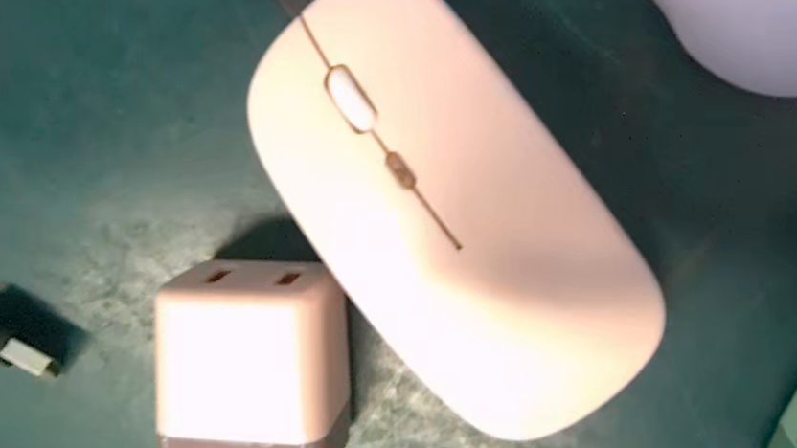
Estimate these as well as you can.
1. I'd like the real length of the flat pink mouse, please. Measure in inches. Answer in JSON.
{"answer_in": 4.1}
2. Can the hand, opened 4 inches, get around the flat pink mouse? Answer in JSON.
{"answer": true}
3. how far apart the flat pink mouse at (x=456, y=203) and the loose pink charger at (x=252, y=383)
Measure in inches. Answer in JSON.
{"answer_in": 2.4}
